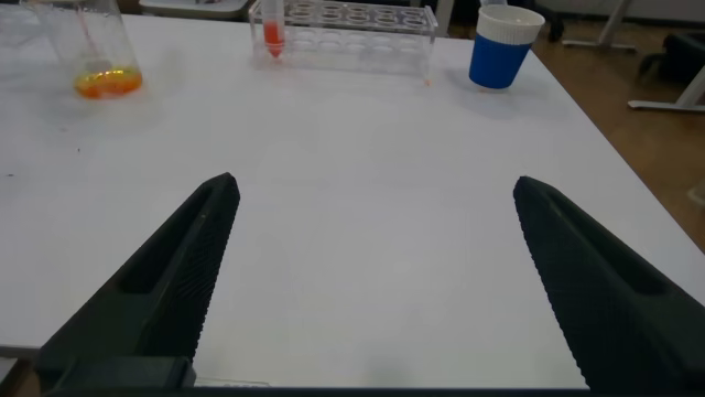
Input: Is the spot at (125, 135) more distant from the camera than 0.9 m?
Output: No.
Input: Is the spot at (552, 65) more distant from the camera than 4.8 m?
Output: No.
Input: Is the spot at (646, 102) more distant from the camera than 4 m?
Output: No.
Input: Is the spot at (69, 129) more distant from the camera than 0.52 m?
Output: No.
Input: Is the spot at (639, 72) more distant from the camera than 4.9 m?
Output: No.
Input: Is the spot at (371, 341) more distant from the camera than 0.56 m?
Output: No.
